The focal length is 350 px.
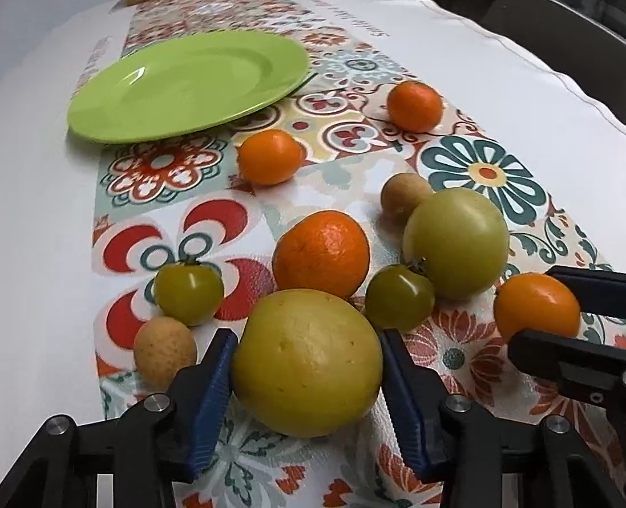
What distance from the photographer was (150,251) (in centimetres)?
16.8

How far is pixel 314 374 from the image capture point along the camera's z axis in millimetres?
89

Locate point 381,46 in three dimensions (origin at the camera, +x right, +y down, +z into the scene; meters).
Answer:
(0.080, -0.239, 0.350)

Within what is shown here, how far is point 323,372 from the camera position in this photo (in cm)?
9.0

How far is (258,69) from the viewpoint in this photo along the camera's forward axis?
28.4 cm

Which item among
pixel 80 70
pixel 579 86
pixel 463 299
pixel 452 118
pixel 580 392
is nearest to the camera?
pixel 580 392

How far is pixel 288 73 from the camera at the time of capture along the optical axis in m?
0.254

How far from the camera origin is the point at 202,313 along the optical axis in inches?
5.24

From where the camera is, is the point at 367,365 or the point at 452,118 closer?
the point at 367,365

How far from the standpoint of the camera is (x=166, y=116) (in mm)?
239

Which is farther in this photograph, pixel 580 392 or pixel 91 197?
pixel 91 197

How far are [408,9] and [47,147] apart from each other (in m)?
0.591

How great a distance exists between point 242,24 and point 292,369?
1.577 feet

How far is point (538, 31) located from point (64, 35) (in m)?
0.956

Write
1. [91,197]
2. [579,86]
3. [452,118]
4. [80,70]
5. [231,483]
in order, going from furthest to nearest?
[579,86] → [80,70] → [452,118] → [91,197] → [231,483]

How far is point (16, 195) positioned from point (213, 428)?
0.825 ft

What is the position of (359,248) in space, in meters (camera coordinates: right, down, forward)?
(0.018, -0.002, 0.134)

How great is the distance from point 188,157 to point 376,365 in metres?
0.181

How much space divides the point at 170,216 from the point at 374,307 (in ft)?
0.396

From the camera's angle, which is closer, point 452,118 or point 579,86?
point 452,118

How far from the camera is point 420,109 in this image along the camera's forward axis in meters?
0.214

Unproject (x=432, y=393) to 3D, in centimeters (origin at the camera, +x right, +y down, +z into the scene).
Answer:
(3.1, 3.6, 8.2)

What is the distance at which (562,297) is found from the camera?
104 mm
